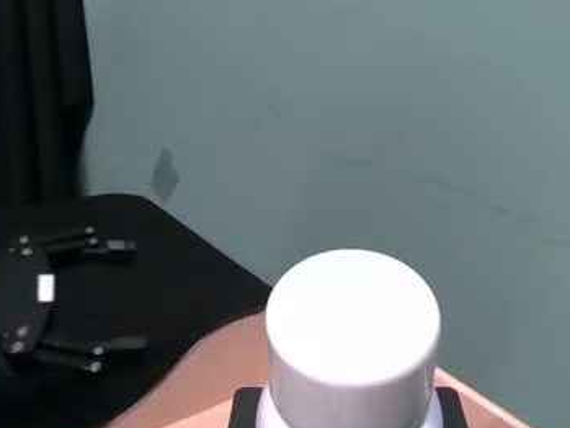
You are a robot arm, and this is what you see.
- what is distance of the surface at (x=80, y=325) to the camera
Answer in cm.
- 59.4 cm
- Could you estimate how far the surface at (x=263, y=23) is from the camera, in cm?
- 63.4 cm
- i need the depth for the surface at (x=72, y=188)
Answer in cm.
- 106.2 cm
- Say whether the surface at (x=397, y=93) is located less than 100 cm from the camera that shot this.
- yes
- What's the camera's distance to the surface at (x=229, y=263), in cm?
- 73.7 cm
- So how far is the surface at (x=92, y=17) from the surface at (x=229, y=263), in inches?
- 18.2 in
